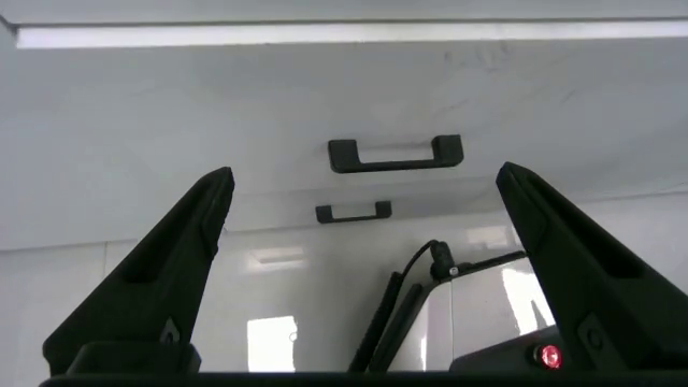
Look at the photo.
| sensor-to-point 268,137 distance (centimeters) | 23.9 |
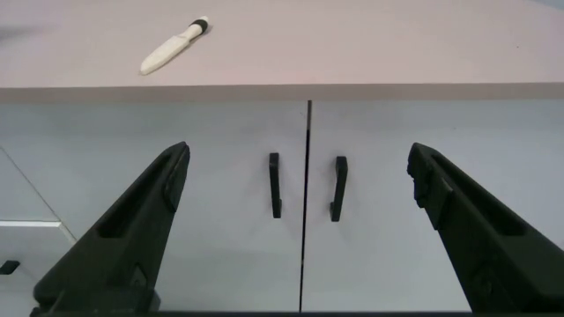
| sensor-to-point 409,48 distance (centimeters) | 35.6 |
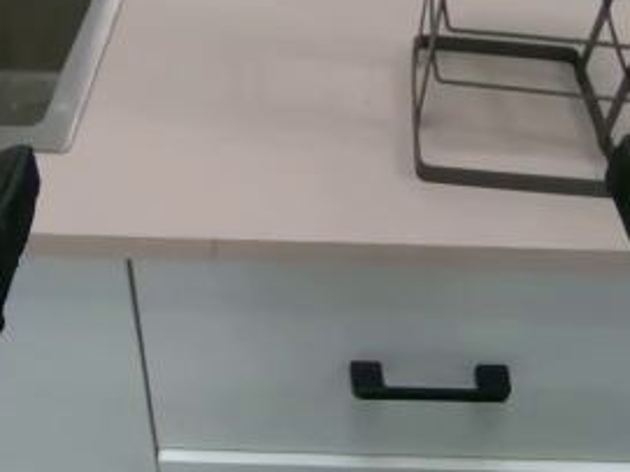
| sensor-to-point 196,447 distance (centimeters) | 55.8 |
